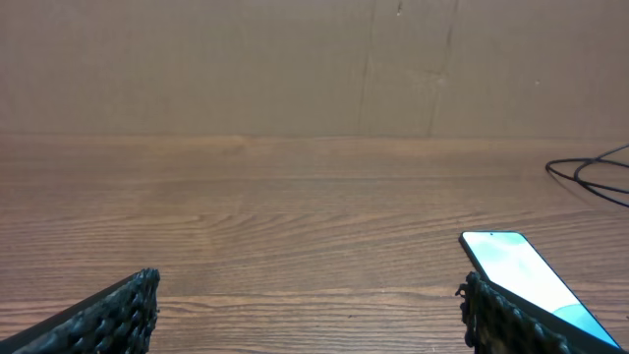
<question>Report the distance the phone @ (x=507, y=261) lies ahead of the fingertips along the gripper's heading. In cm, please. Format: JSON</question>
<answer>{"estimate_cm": 19.7}</answer>
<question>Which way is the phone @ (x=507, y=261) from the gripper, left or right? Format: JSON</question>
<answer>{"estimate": "right"}</answer>
